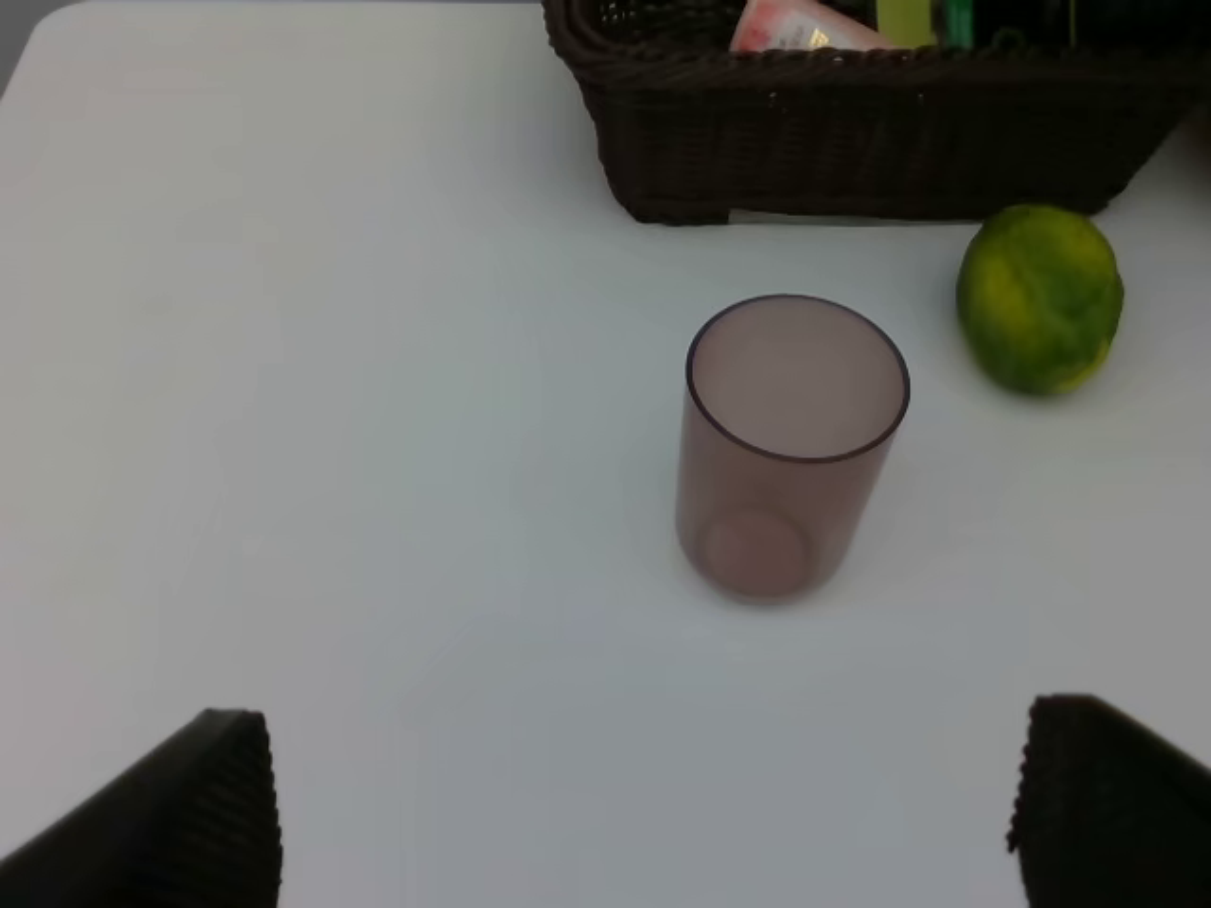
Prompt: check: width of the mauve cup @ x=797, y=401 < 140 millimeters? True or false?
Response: True.

